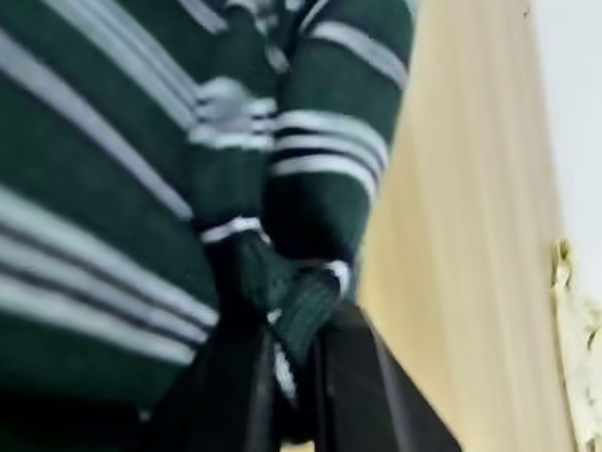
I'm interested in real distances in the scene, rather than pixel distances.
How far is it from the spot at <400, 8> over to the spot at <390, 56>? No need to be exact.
roughly 21 millimeters
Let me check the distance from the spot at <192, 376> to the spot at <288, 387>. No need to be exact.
roughly 15 millimeters
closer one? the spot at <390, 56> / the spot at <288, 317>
the spot at <288, 317>
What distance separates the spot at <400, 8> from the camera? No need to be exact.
roughly 148 millimeters
